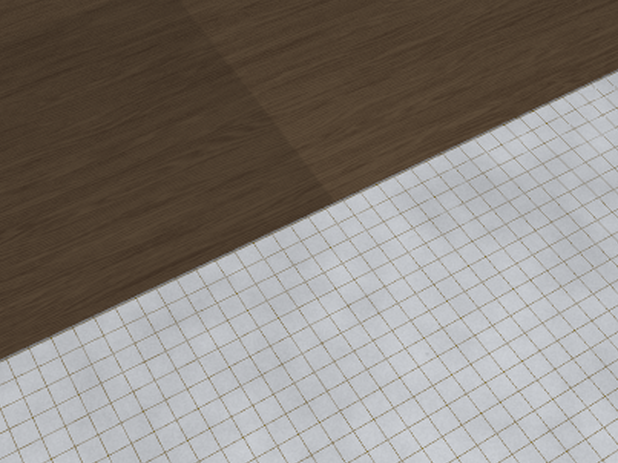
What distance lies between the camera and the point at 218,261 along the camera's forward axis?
0.335 meters

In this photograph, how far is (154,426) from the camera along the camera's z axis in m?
0.295

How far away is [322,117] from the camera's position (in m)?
1.471

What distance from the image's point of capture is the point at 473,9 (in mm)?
1646

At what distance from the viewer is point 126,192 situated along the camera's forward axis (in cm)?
136.0

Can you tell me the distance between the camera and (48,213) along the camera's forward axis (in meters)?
1.329

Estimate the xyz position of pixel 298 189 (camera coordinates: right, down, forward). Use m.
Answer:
(-0.017, -0.068, 1.381)

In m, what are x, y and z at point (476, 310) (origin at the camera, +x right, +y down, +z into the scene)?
(0.063, 0.030, 0.328)

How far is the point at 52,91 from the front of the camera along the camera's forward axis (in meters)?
1.475

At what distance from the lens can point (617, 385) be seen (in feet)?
1.030

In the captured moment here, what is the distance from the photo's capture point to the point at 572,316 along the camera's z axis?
1.080 feet
